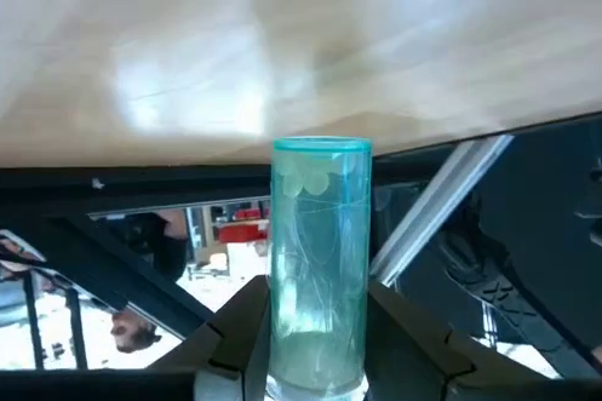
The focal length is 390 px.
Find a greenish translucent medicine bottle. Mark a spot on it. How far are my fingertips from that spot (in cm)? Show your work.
Where the fingertips would meet: pixel (313, 290), depth ≈ 11.0 cm
Greenish translucent medicine bottle: pixel (319, 267), depth ≈ 8.3 cm
Ahead = object depth - fingertip depth = 8.3 - 11.0 = -2.7 cm
Right of the fingertips ≈ -0.1 cm
Down from the fingertips ≈ -0.9 cm
Distance = sqrt(ahead^2 + right^2 + down^2) = sqrt((-2.7)^2 + (-0.1)^2 + (-0.9)^2) = 2.8 cm
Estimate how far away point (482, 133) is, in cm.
23.1
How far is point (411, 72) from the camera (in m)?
0.082
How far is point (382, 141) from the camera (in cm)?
21.3
